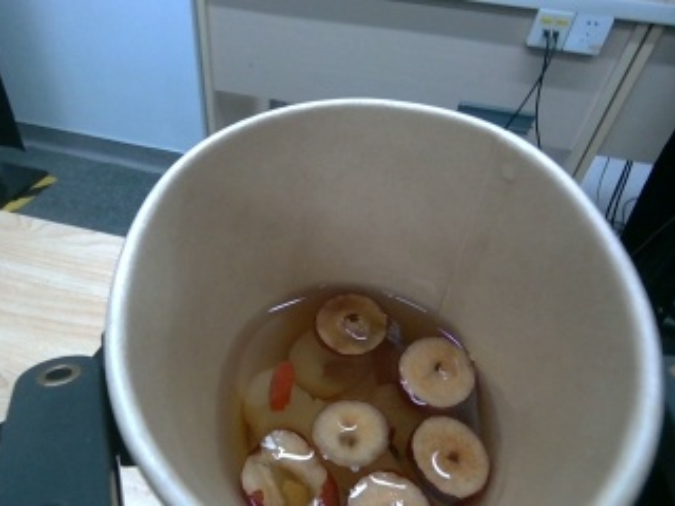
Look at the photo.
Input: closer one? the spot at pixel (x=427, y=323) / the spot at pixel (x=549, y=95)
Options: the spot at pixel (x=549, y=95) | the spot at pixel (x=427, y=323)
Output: the spot at pixel (x=427, y=323)
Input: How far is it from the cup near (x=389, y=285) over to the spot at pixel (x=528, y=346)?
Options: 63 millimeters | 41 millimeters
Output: 63 millimeters
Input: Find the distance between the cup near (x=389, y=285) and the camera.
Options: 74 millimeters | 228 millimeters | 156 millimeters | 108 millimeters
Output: 156 millimeters
